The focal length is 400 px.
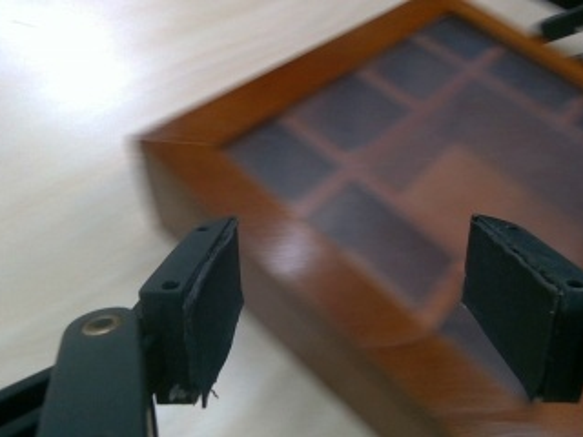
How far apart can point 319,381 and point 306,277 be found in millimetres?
60

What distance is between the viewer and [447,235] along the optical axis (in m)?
0.17

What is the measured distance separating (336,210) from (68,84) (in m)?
0.20

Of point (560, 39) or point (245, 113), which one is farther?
point (560, 39)

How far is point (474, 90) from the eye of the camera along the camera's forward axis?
0.775 feet

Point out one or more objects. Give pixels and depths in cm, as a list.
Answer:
- box [385, 208]: 17.4 cm

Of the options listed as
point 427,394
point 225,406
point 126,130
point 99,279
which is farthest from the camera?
point 126,130

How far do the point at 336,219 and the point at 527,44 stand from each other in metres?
0.21

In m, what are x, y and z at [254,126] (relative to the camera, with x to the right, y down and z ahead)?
(-0.017, -0.043, 0.185)

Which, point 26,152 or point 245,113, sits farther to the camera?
point 26,152

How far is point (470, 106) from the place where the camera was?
227mm

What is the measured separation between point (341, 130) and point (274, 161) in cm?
4.2

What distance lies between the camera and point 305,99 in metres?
0.20

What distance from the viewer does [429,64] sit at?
0.795 ft

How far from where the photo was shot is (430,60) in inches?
9.64

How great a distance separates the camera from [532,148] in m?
0.21

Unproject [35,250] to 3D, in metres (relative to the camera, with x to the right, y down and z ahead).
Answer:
(-0.121, 0.015, 0.194)

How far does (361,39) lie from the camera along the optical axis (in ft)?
0.79
